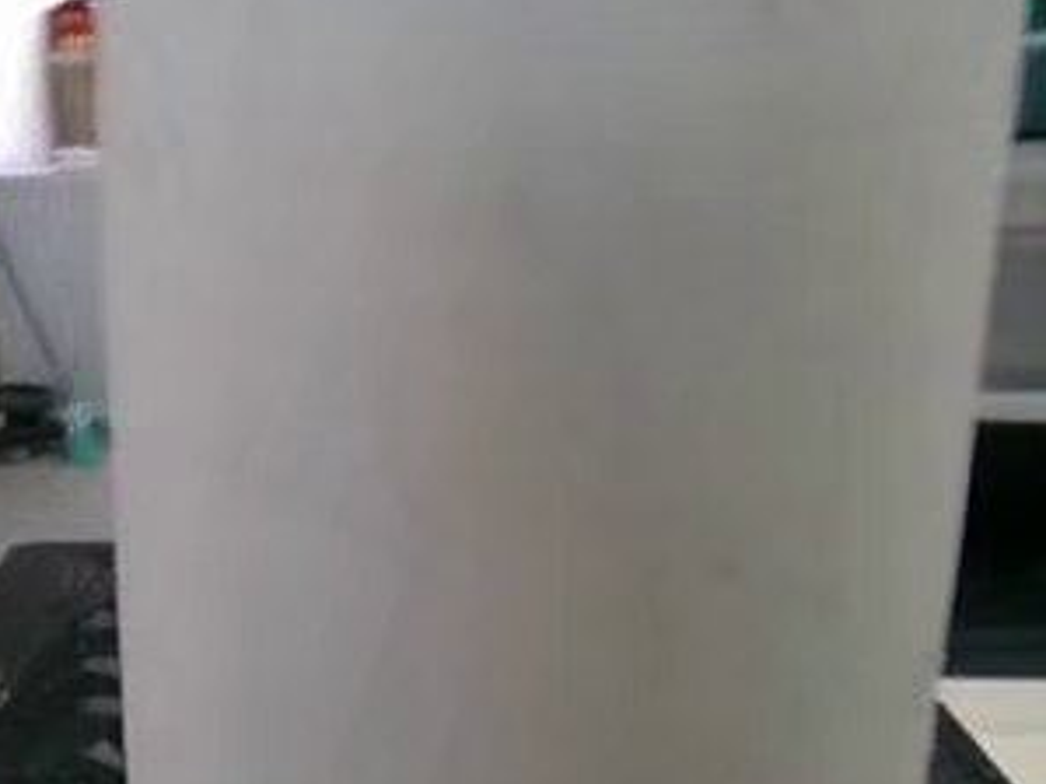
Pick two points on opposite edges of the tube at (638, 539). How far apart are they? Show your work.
Actual span: about 3.6 cm
Edges: (117, 539), (956, 539)
Span in the image = 956 - 117 = 839 px
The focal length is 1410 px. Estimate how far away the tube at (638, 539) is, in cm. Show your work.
Depth = focal length * actual span / span in the image = 1410 * 3.6 / 839 = 6.1 cm
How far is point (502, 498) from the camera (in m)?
0.06
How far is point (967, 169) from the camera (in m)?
0.06
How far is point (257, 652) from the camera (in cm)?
5.5
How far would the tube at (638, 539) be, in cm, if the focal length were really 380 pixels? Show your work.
Depth = focal length * actual span / span in the image = 380 * 3.6 / 839 = 1.6 cm
